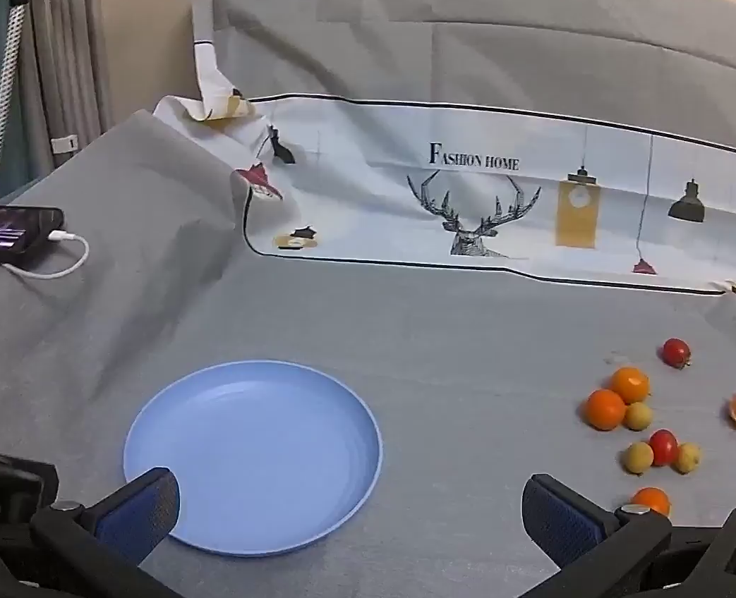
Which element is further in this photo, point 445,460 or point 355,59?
point 355,59

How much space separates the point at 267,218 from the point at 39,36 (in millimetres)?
564

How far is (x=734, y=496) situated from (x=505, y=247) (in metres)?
0.47

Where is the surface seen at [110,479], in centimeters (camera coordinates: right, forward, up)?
(-21.0, 37.6, -14.4)

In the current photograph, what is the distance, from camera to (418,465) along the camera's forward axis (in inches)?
16.69

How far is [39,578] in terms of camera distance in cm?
7.0

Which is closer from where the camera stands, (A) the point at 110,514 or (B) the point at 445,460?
(A) the point at 110,514

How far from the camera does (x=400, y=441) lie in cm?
45.2

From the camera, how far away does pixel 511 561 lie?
12.84 inches

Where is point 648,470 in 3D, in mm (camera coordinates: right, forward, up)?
(240, 387, -139)

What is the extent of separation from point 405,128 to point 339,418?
428mm

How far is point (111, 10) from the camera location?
0.78m

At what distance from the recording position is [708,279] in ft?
2.07

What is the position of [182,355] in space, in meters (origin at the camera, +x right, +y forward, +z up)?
(-0.184, 0.500, -0.054)

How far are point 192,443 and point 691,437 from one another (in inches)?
17.86

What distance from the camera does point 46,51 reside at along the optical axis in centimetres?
72.3

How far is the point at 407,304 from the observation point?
26.81 inches

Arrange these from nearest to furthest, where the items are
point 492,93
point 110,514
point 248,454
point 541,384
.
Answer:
point 110,514, point 248,454, point 541,384, point 492,93

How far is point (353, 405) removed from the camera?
45.4 centimetres

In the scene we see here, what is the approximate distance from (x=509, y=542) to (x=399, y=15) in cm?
63.5

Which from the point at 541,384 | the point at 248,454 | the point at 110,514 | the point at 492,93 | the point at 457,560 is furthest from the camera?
the point at 492,93

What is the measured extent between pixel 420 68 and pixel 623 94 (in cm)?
27.4

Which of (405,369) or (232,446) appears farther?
(405,369)
